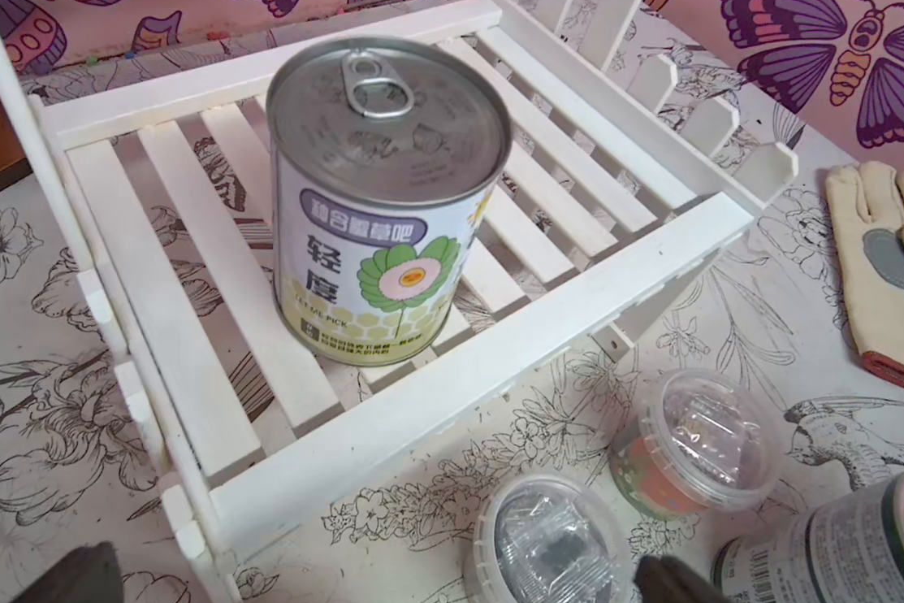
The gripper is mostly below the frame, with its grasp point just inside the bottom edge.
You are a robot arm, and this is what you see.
camera image wise should i go up or down to be aiming at the white-and-green pull-tab metal can at (384, 197)
(a) down
(b) up
b
How far must the jaws travel forward to reach the level of the white-and-green pull-tab metal can at (384, 197)?
(a) 0.108 m
(b) 0.037 m
(c) 0.075 m
(d) 0.053 m
c
